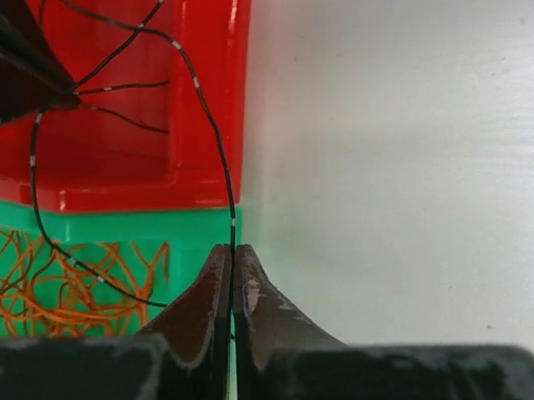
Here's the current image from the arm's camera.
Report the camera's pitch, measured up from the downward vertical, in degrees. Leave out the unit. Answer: 27
